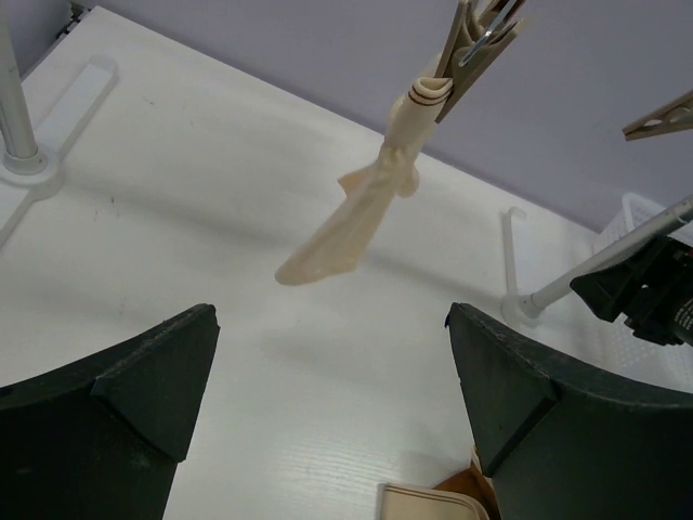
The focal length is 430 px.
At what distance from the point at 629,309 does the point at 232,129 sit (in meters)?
0.519

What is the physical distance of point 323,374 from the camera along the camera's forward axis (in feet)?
1.525

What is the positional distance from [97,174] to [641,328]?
59.4 centimetres

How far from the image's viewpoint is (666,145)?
628 mm

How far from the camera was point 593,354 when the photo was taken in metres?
0.640

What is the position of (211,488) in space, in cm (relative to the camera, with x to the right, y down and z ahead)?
(-12.3, 19.8, 37.5)

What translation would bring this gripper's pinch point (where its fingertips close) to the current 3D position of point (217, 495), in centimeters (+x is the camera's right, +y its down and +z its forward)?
(-11.2, 18.8, 22.5)

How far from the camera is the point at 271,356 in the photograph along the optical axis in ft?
1.479

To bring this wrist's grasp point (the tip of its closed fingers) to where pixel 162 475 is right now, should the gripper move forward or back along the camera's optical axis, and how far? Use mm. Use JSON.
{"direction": "back", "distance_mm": 41}

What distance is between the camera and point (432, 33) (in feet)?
1.802

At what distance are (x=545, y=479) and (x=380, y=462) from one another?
1.313ft

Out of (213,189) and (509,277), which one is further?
(509,277)

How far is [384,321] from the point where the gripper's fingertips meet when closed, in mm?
383

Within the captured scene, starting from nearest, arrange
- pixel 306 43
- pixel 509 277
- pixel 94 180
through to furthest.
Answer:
pixel 94 180
pixel 306 43
pixel 509 277

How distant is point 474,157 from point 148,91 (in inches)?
19.71

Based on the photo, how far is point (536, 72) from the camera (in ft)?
1.872

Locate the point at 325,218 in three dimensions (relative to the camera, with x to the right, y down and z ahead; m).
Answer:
(-0.032, -0.063, 0.564)

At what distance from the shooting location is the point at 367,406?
1.531 ft

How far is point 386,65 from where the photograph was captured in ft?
1.963

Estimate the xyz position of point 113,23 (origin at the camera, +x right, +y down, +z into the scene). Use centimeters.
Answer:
(-32.6, -33.4, 57.7)

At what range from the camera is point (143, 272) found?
439 millimetres

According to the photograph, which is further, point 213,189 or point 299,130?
point 299,130

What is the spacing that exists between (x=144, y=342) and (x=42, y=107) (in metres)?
0.518

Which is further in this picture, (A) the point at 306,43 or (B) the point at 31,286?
(A) the point at 306,43

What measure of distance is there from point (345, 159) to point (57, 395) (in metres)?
0.588

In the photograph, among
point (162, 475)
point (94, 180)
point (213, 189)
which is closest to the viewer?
point (162, 475)

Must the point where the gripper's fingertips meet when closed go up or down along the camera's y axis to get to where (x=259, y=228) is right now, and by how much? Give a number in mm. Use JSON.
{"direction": "up", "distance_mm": 63}
